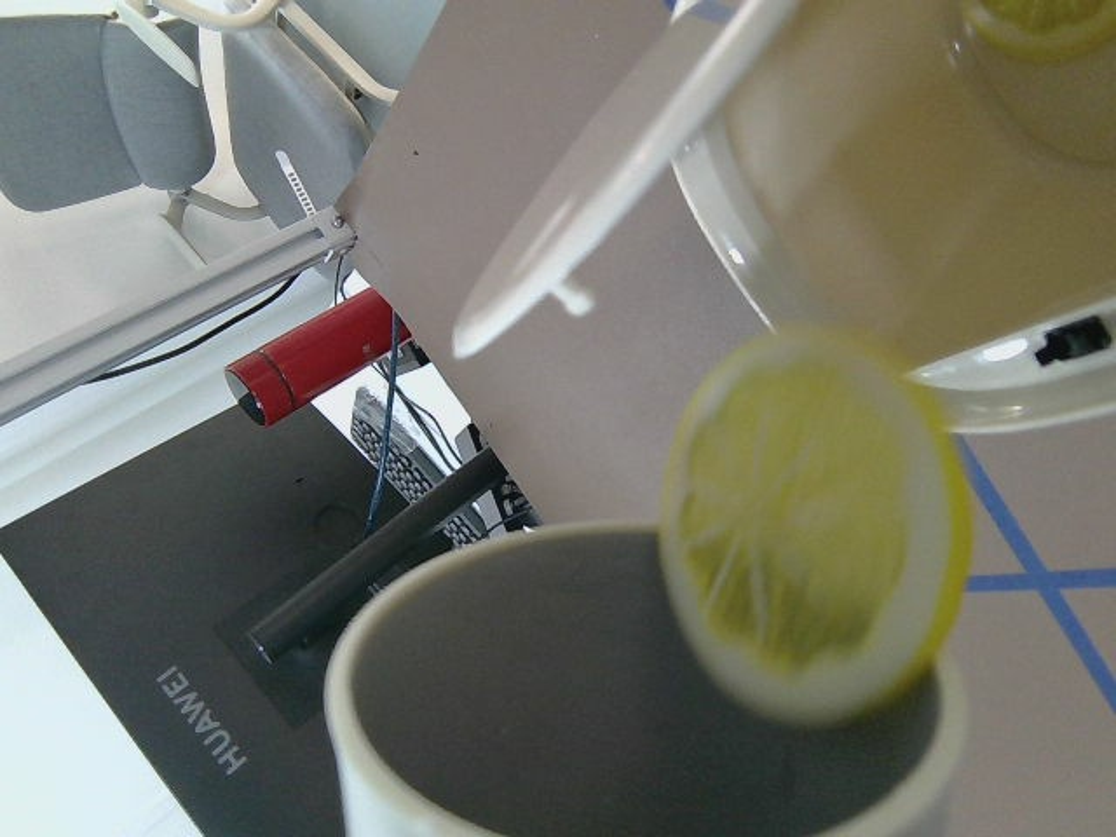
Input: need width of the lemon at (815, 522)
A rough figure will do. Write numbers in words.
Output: five centimetres
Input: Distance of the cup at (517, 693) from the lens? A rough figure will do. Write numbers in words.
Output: fourteen centimetres
